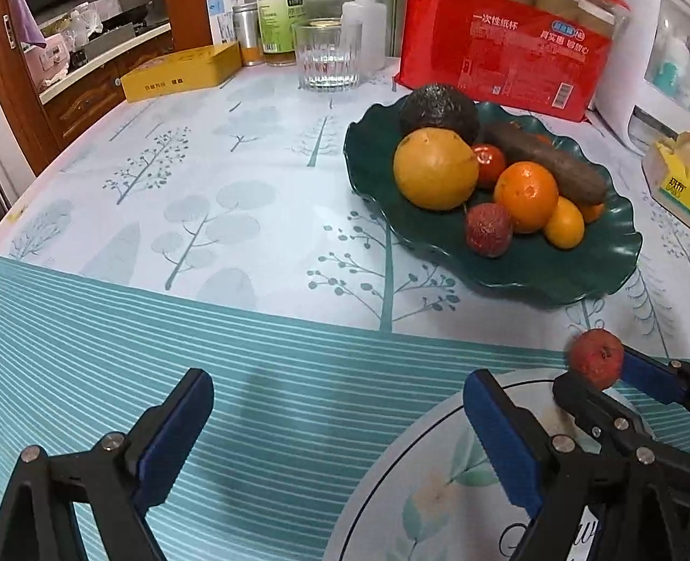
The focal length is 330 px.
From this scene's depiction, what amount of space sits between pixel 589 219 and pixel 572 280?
7.2 cm

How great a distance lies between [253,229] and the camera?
203 mm

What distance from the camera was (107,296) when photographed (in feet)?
0.560

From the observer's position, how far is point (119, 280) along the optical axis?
178 mm

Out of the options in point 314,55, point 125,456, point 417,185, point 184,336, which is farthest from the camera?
point 314,55

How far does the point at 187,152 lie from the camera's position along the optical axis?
268 mm

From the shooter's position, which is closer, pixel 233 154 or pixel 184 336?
pixel 184 336

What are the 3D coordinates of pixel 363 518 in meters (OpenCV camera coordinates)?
(0.008, 0.095, 0.108)

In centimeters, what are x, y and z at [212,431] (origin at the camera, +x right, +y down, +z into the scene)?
(-5.9, 6.7, 12.8)

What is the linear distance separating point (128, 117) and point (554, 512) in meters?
0.542

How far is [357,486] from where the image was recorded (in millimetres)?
116

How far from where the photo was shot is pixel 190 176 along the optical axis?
24.3 cm

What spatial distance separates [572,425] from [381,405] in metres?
0.101

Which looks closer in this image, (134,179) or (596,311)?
(596,311)

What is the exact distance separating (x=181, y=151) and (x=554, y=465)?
0.339 meters

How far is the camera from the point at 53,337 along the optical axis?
151 millimetres

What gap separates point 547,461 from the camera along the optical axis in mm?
62

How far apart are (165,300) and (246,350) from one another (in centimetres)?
6.2

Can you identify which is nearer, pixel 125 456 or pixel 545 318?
pixel 125 456

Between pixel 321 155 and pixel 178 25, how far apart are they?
534mm

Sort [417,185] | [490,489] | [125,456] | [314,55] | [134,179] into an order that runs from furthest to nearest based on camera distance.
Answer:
[314,55] → [134,179] → [417,185] → [490,489] → [125,456]

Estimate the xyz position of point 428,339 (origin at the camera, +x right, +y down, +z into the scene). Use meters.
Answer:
(0.041, 0.029, 0.158)

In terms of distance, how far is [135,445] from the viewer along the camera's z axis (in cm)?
6.5
